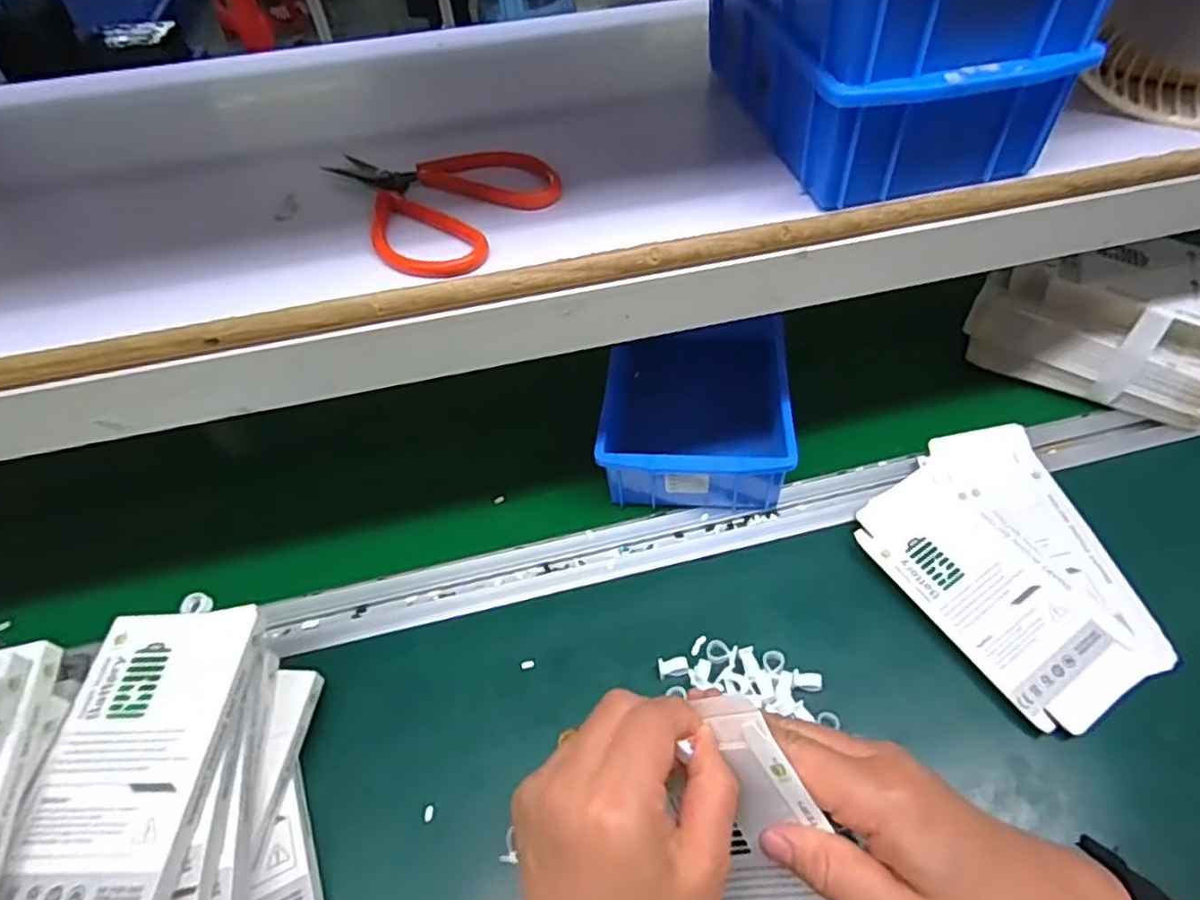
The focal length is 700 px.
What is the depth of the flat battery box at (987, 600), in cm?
44.9
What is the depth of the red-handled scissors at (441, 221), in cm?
35.4
